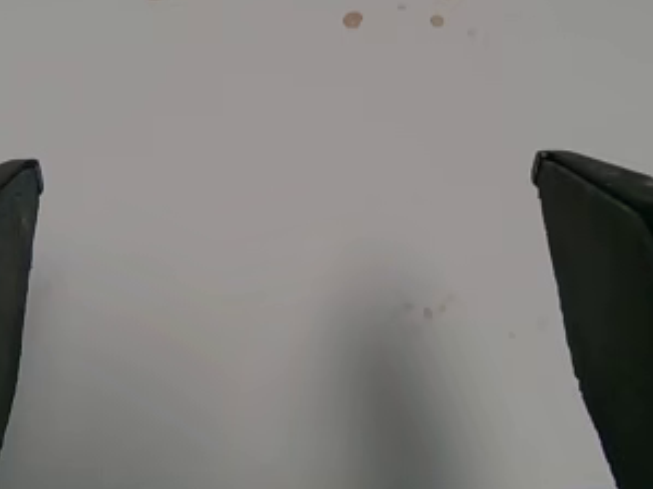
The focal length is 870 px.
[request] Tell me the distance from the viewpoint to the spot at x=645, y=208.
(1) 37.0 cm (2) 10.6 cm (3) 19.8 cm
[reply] 2
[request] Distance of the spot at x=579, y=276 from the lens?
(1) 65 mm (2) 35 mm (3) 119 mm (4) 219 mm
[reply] 3
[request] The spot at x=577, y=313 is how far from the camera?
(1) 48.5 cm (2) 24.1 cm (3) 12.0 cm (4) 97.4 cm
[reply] 3
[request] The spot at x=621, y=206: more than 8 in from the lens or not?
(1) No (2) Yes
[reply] 1
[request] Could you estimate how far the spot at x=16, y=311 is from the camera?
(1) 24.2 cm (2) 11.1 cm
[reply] 2
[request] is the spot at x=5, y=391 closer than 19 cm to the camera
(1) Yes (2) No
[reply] 1
